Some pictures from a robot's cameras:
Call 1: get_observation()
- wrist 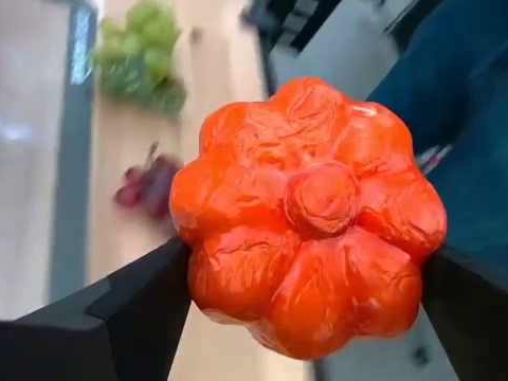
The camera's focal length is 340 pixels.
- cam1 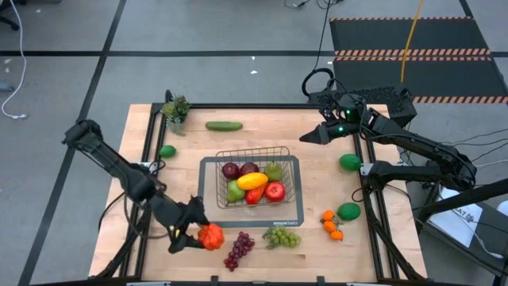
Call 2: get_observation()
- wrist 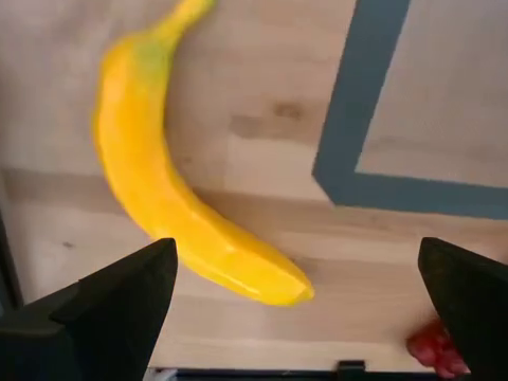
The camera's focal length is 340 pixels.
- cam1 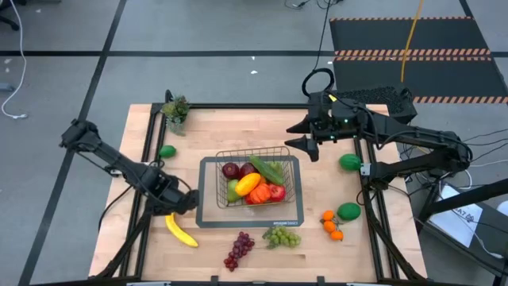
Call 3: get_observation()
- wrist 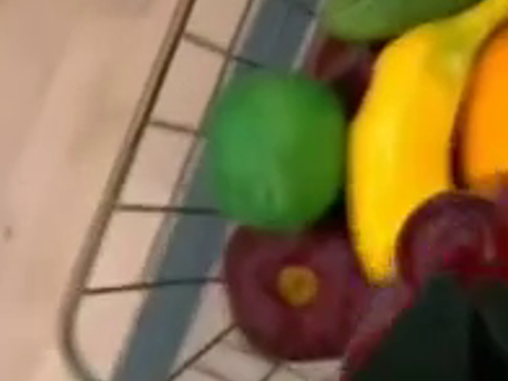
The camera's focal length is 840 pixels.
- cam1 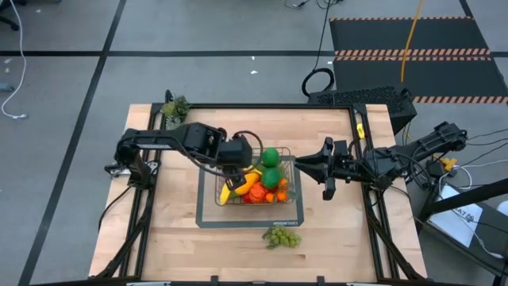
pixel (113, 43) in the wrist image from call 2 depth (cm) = 15.7
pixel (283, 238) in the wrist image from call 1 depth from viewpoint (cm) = 8.3
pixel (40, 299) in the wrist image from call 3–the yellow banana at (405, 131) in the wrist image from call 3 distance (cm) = 22.5
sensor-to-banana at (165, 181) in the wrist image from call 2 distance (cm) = 16.2
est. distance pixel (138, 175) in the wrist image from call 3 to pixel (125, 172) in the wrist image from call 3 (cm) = 0.6
